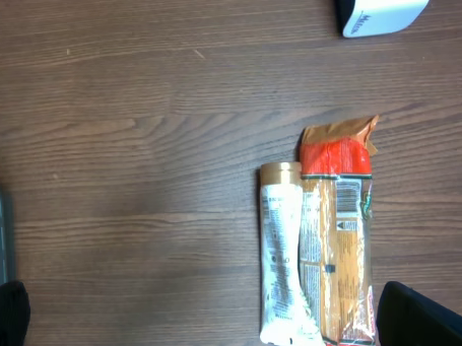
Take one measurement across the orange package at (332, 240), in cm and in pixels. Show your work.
Physical span ≈ 7.2 cm
Endpoints: (299, 240), (367, 241)
Apparent span = sqrt((367 - 299)^2 + (241 - 240)^2) = 68 px
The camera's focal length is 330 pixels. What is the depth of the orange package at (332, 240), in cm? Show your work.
Depth = focal length * physical span / apparent span = 330 * 7.2 / 68 = 34.9 cm
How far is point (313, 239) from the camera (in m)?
0.36
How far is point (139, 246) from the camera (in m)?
0.41
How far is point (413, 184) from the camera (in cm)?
41.3
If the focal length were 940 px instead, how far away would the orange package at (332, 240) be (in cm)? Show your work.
Depth = focal length * physical span / apparent span = 940 * 7.2 / 68 = 99.5 cm
